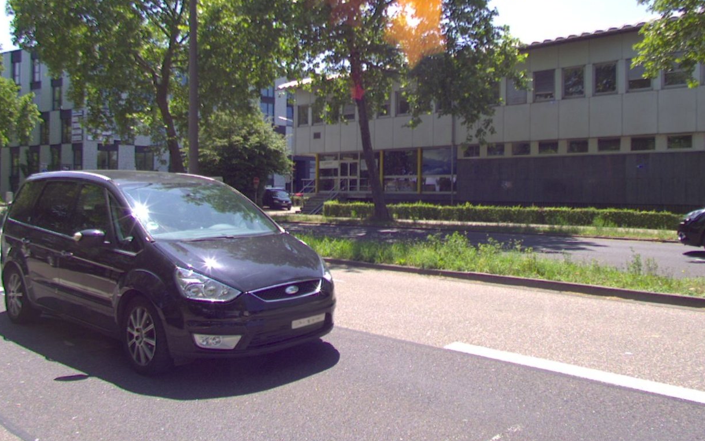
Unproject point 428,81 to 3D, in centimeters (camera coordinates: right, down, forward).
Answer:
(257, -457, 1916)

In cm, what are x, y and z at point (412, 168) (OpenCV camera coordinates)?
(404, -343, 3843)

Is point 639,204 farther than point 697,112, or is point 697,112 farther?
point 639,204

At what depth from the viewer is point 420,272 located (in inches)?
394

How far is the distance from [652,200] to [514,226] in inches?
369

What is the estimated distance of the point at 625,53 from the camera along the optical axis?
25.7 metres

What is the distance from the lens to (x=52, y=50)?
26873 millimetres

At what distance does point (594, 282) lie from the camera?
8276mm

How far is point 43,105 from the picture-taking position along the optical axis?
66941mm

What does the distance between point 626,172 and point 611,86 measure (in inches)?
229

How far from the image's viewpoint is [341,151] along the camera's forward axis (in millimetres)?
38060

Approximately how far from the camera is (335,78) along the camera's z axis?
24.9 metres

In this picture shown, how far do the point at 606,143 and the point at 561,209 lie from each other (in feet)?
13.4

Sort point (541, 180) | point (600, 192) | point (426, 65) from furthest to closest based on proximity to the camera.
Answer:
point (541, 180) > point (600, 192) > point (426, 65)

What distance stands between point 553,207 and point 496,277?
2134cm

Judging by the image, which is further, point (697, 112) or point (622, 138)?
point (622, 138)

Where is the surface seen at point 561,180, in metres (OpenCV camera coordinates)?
(10.35, -1.92, 28.38)

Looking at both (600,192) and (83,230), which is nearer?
(83,230)

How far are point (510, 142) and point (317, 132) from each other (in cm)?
1462

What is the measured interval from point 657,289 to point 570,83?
84.8 ft

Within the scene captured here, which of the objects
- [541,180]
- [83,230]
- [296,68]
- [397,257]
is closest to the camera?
[83,230]

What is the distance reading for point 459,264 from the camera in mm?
9747

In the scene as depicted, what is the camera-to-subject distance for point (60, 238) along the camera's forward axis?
556cm
